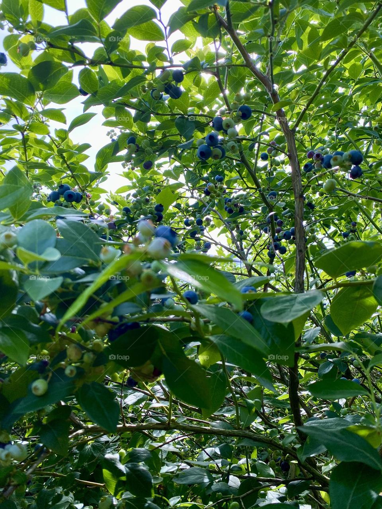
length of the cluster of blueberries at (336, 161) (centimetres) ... 6.2
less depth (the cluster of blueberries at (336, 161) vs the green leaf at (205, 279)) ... green leaf
